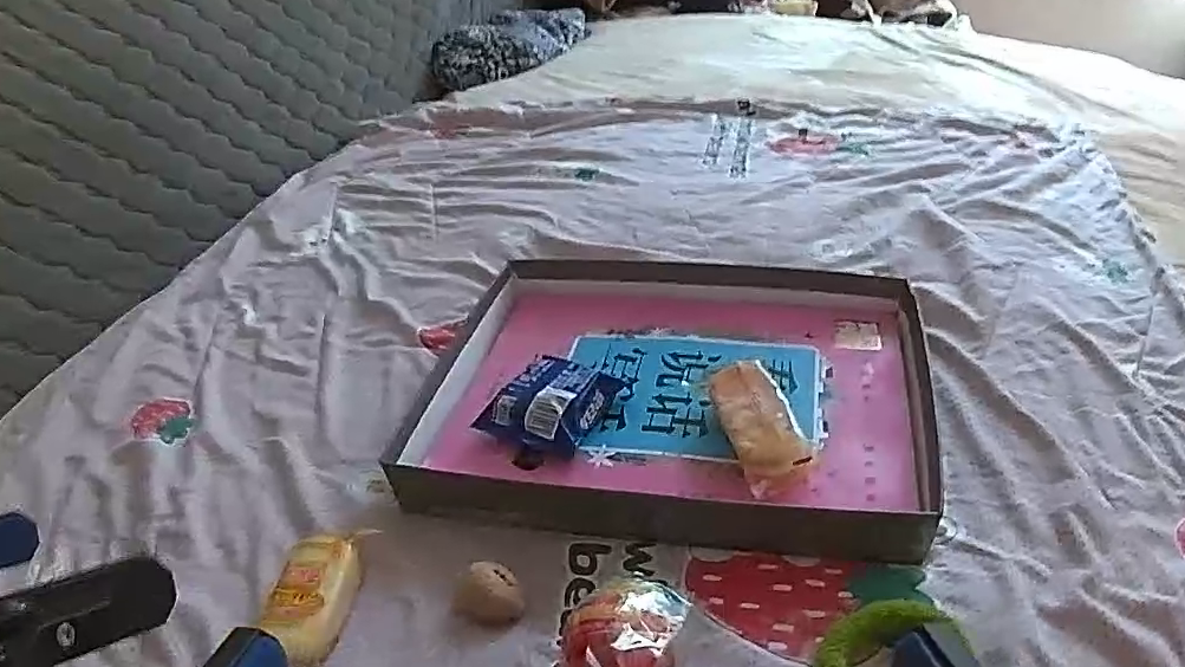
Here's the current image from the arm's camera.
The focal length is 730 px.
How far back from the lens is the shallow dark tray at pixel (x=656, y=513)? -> Close to 37.0 cm.
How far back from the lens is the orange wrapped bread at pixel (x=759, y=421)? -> Close to 39.5 cm.
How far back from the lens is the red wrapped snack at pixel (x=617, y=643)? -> Close to 27.7 cm.
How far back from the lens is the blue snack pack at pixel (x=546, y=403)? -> Close to 43.0 cm.
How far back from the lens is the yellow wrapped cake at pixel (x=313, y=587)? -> Close to 34.5 cm.
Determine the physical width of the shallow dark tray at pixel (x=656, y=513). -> Best guess: 32.1 cm.
